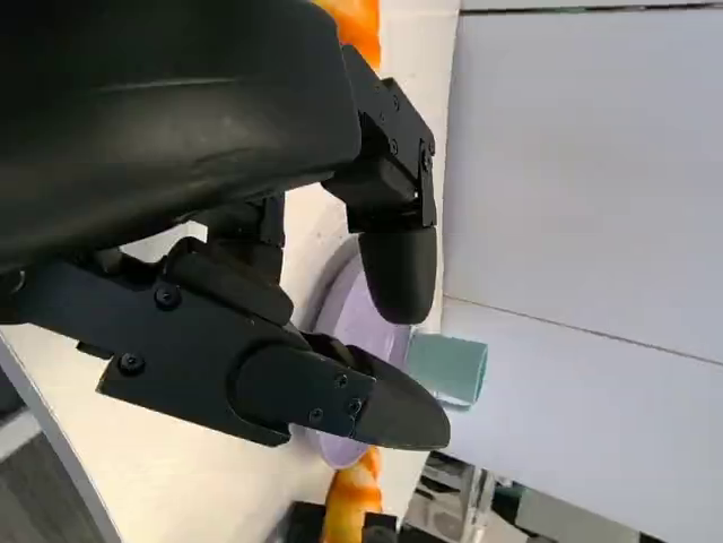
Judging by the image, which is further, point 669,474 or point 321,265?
point 669,474

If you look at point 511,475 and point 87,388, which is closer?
point 87,388

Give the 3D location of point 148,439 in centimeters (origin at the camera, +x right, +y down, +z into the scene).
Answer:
(-10.2, 7.8, 20.6)

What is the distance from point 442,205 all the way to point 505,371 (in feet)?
0.984

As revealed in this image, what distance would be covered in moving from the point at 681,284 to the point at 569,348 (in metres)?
0.174

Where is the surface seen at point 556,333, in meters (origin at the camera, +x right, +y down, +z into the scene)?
(0.275, 0.087, 0.646)

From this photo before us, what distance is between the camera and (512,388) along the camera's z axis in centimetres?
74.0

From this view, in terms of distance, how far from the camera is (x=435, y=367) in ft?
1.861

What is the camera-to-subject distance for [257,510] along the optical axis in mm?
315

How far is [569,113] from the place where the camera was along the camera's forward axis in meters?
0.502

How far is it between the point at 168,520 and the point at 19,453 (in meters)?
0.821

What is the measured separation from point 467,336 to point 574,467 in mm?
297

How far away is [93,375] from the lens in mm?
173

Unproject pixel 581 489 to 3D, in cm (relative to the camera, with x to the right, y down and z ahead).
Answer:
(37.3, 37.9, 77.0)

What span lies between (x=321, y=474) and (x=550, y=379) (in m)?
0.428

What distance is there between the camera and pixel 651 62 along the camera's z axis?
445mm

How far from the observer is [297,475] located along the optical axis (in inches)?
14.49

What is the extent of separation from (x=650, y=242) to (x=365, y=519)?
1.457 ft

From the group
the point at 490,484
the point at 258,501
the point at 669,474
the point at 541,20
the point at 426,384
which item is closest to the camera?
the point at 258,501

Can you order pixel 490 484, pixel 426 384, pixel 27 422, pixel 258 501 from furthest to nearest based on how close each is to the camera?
pixel 490 484 > pixel 27 422 > pixel 426 384 > pixel 258 501

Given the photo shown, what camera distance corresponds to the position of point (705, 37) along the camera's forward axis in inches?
16.52

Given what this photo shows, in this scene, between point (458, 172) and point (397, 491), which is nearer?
point (458, 172)

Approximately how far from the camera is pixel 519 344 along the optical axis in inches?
27.13
